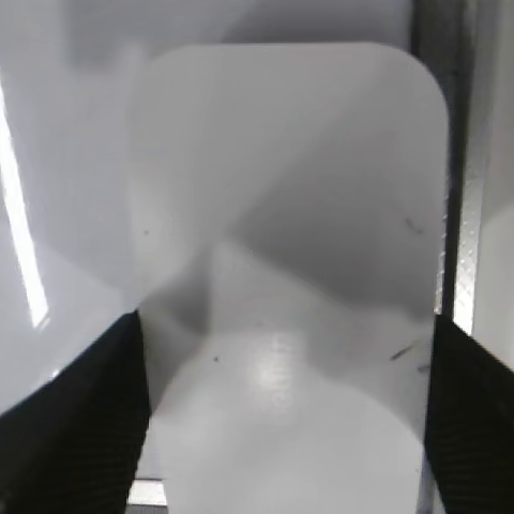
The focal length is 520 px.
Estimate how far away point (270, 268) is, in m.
0.11
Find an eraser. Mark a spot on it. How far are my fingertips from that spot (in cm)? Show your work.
Where the fingertips would meet: pixel (283, 347), depth ≈ 12.1 cm
Eraser: pixel (286, 258), depth ≈ 10.6 cm
Ahead = object depth - fingertip depth = 10.6 - 12.1 = -1.5 cm
Right of the fingertips ≈ 0.1 cm
Down from the fingertips ≈ -2.1 cm
Total distance = √(ahead² + right² + down²) = √((-1.5)² + 0.1² + (-2.1)²) = 2.6 cm
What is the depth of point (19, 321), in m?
0.17
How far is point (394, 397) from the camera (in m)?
0.11
